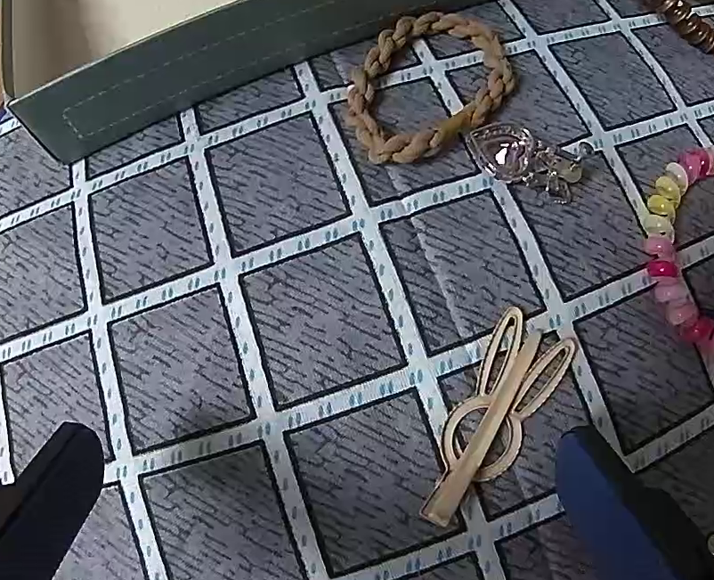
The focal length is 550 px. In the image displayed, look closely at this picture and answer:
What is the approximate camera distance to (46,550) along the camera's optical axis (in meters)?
0.08

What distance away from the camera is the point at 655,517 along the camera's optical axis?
0.244ft

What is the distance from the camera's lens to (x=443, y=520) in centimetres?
11.9

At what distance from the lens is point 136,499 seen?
0.12 metres

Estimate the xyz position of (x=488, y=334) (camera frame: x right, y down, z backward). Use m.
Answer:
(0.033, 0.011, -0.135)

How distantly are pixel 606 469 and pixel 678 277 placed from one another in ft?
0.23

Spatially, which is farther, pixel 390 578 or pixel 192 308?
pixel 192 308

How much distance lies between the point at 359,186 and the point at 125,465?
0.10m

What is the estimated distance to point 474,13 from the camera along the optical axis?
0.558 ft

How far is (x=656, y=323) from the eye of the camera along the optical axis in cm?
13.3

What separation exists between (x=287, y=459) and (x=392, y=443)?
0.083 ft

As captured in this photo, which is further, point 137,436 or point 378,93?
point 378,93

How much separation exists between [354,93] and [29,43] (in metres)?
0.12

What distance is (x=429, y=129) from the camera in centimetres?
15.4

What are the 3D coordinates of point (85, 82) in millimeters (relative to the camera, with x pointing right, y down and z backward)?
(-74, -57, -130)

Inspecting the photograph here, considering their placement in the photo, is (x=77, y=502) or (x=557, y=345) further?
(x=557, y=345)

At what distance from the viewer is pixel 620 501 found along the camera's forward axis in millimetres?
81

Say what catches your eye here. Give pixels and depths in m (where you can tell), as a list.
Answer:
- braided tan band (428, 89)
- gold hair clip (499, 410): 0.127 m
- grey tray (321, 18): 0.149 m
- brown coil tie (691, 4)
- silver charm (531, 156): 0.148 m
